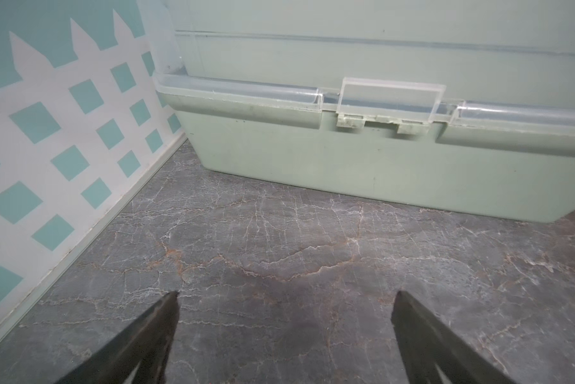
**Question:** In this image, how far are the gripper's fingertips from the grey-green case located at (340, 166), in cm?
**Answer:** 15.0

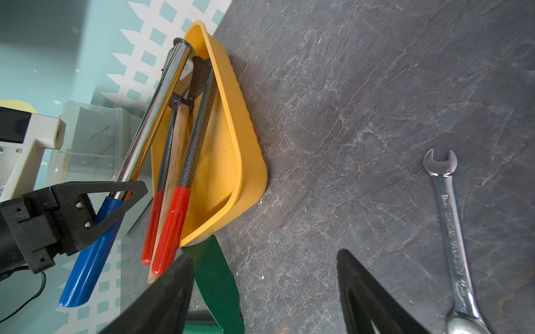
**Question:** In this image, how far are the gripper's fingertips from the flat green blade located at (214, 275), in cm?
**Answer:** 22.3

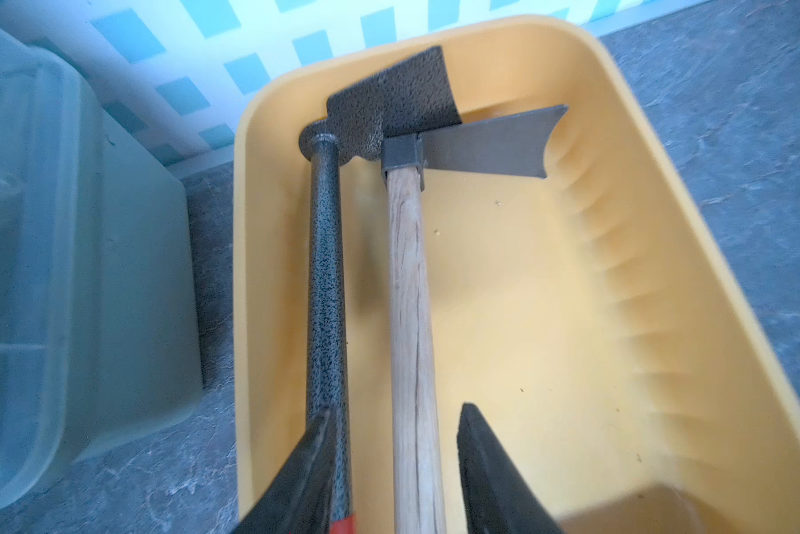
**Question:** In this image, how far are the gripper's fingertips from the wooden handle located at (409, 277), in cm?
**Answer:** 9.6

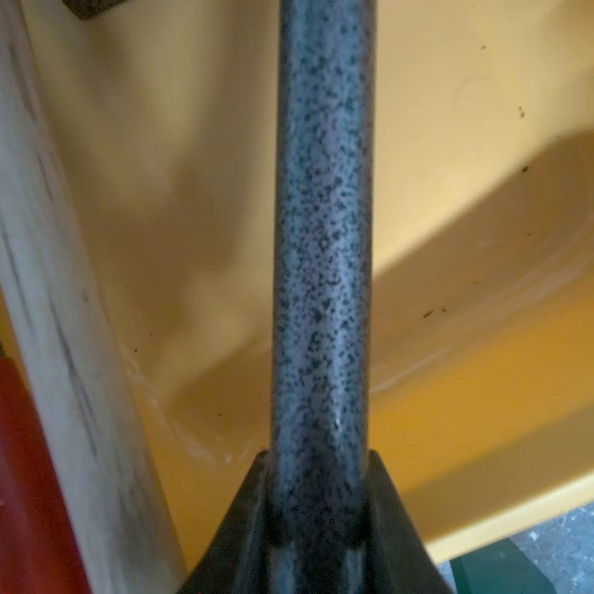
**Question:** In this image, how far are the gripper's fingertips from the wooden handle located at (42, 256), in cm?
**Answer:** 9.0

